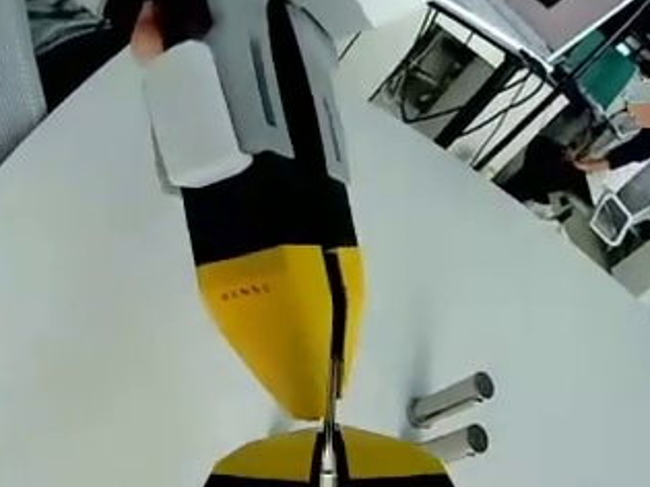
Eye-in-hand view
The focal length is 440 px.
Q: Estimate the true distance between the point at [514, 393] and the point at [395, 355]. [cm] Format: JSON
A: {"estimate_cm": 14.9}
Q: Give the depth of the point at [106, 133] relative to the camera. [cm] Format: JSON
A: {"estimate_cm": 29.0}
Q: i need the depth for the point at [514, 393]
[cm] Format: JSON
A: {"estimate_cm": 37.0}
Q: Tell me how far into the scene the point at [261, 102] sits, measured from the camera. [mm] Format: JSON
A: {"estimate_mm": 96}
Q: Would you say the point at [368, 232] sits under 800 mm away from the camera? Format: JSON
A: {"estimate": true}
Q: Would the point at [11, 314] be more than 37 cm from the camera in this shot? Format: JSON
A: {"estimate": false}
